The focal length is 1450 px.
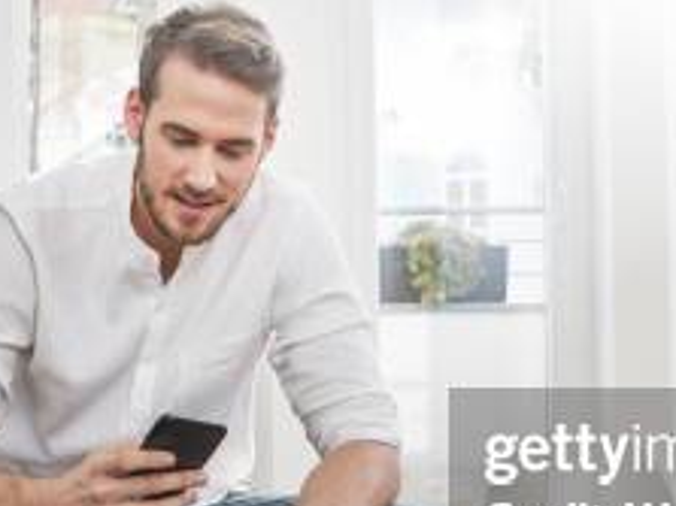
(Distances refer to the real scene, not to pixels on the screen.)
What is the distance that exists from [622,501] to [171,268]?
2441mm

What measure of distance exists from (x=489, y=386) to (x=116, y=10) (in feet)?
4.73

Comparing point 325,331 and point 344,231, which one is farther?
point 344,231

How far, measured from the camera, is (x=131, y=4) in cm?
384

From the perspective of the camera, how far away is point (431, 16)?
13.3 feet

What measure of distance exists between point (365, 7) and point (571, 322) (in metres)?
1.04

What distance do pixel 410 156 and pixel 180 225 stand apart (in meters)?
2.32

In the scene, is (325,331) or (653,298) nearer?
(325,331)

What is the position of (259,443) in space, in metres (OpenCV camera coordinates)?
(-0.21, 0.52, 3.91)

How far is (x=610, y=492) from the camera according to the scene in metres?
4.01

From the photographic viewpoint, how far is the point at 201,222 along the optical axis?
1.78m

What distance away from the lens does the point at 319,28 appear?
155 inches

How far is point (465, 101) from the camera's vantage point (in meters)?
4.07

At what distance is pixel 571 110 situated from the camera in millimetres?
4020

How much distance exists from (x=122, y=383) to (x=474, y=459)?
7.85 feet

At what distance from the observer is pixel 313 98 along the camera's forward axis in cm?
394

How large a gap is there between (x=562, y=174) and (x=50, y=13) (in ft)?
4.76

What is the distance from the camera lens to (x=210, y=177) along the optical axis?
69.0 inches

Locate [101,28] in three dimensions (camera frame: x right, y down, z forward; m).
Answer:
(-0.62, -0.59, 3.78)

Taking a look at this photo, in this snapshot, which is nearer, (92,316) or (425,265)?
(92,316)

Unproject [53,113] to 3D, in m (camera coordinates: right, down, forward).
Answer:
(-0.73, -0.36, 3.67)
